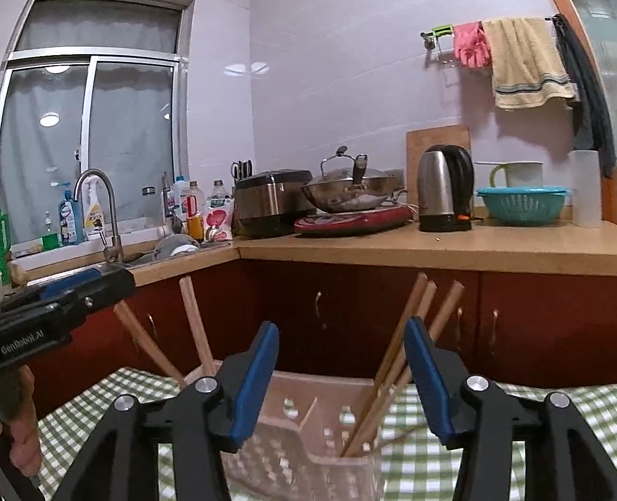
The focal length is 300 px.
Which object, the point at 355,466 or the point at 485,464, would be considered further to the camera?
the point at 355,466

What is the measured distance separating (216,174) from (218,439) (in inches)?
63.04

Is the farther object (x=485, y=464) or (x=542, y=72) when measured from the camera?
(x=542, y=72)

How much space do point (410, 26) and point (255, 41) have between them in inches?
42.65

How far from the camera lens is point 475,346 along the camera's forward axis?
50.9cm

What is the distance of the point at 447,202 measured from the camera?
689mm

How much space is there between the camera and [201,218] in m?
1.227

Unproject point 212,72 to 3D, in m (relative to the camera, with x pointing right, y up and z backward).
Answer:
(-0.588, 1.035, -1.431)

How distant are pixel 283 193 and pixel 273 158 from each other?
2.106 ft

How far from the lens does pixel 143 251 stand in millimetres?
1154

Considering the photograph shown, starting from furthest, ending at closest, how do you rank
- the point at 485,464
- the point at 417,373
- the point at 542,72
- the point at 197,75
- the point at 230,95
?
the point at 230,95
the point at 197,75
the point at 542,72
the point at 417,373
the point at 485,464

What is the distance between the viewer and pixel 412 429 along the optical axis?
1.046 feet

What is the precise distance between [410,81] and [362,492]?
4.182 feet

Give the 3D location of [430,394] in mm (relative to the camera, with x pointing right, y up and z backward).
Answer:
(38, -46, -80)

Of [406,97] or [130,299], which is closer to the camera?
[130,299]

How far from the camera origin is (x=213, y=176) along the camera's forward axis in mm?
1507

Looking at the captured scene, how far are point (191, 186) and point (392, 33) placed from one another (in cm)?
112.3

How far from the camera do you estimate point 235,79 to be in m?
1.555

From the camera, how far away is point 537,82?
0.622 metres

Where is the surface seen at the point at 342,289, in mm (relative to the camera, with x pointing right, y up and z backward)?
(81, -94, -706)

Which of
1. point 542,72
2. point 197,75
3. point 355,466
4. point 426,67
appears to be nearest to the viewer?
point 355,466

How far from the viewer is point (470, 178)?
0.617 m

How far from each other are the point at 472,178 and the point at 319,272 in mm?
449
